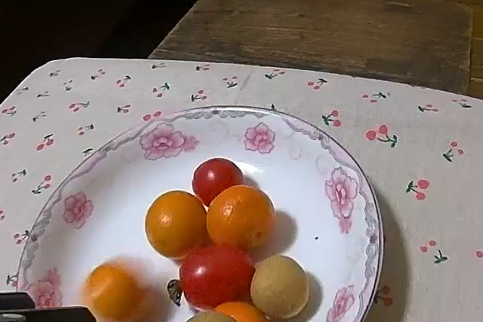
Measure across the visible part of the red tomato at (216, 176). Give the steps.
True size ~ 2.6 cm
Opposite edges: (194, 191), (235, 164)
Apparent size = sqrt((235 - 194)**2 + (191 - 164)**2) = 49 px
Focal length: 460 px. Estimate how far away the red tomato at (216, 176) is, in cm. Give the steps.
Distance = focal length * true size / apparent size = 460 * 2.6 / 49 = 24.4 cm
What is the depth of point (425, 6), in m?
0.352
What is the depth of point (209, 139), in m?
0.275
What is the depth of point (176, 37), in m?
0.412
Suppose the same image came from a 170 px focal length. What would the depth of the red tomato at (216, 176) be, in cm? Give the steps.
Distance = focal length * true size / apparent size = 170 * 2.6 / 49 = 9.0 cm
